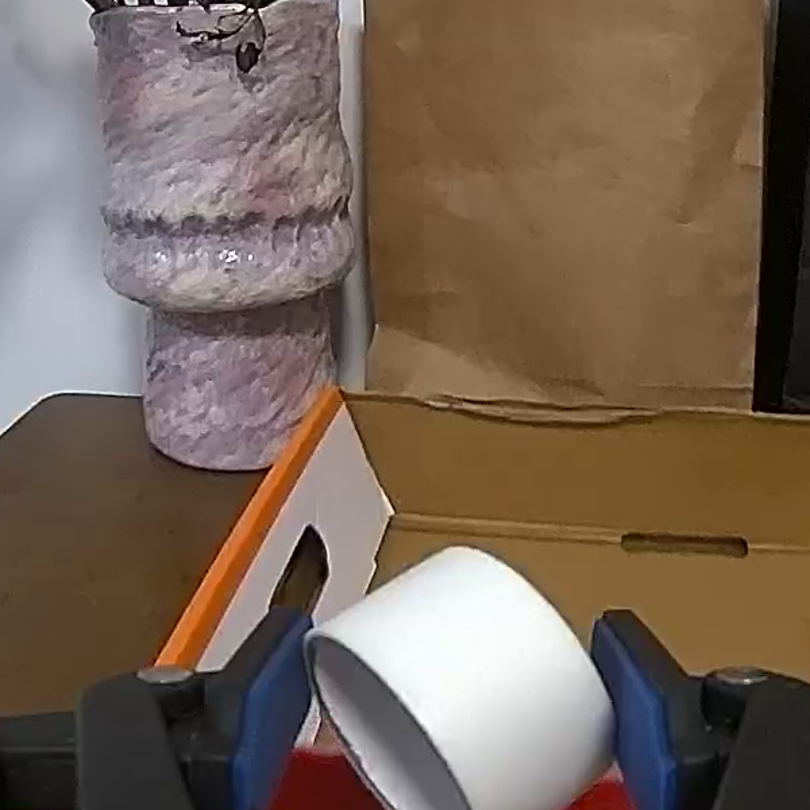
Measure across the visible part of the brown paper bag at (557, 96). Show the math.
True size ≈ 20.4 cm
Endpoints: (364, 92), (760, 102)
Apparent size = √((760 − 364)² + (102 − 92)²) = 396 px
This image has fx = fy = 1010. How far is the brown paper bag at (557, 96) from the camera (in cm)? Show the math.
Distance from the camera = focal length × true size / apparent size = 1010 × 20.4 / 396 = 52.0 cm
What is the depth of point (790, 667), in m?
0.371
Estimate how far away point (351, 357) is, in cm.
59.8
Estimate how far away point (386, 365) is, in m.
0.547
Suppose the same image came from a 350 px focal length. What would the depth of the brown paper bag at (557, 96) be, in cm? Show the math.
Distance from the camera = focal length × true size / apparent size = 350 × 20.4 / 396 = 18.0 cm
